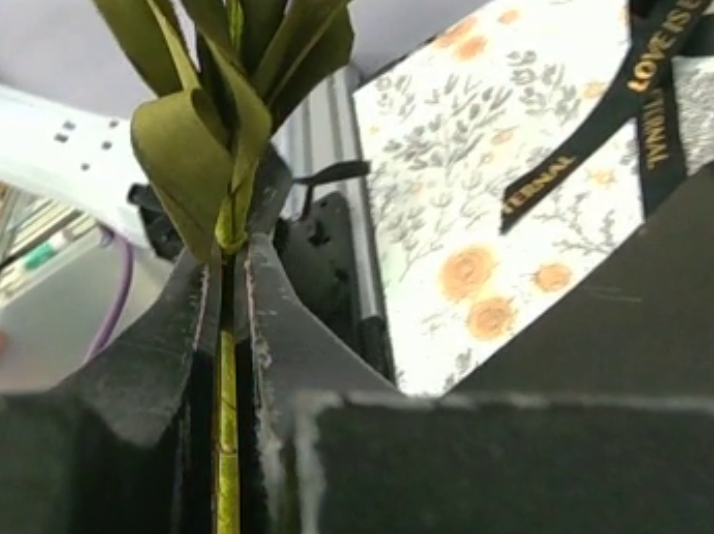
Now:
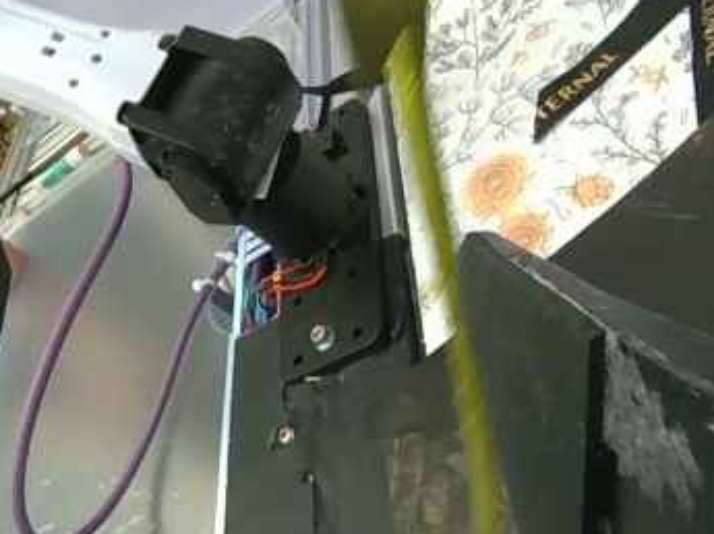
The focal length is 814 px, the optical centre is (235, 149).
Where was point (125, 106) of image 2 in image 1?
[134, 188]
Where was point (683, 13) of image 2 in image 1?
[629, 124]
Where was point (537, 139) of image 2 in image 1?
[503, 231]
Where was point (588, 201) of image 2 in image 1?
[549, 286]
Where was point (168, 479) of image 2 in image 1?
out of view
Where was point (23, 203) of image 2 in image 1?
[4, 285]
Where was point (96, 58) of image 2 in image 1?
[106, 146]
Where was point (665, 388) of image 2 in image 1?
on the gripper
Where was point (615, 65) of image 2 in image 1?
[571, 167]
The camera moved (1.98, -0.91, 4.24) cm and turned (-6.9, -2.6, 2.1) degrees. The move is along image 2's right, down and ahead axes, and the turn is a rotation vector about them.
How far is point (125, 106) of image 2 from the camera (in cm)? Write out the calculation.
In image 1: (134, 188)
Lens distortion: small
Corrected for the turn = (134, 188) rotated by (6.9, 2.6, -2.1) degrees = (171, 93)
Disparity in x = 171 - 125 = 46 px
Pixels from centre = 171 - 235 = -64 px
Depth = (focal length × move right - pixels from centre × move ahead) / disparity = (814 × 1.98 - (-64) × 4.24) / 46 = (1611.72 - (-271.36)) / 46 = 1883.08 / 46 = 40.9 cm
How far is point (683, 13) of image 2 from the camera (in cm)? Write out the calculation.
In image 1: (629, 124)
Lens distortion: small
Corrected for the turn = (629, 124) rotated by (6.9, 2.6, -2.1) degrees = (678, 8)
Disparity in x = 678 - 683 = -5 px, too small to triangulate
Estimated depth ≈ 40.4 cm
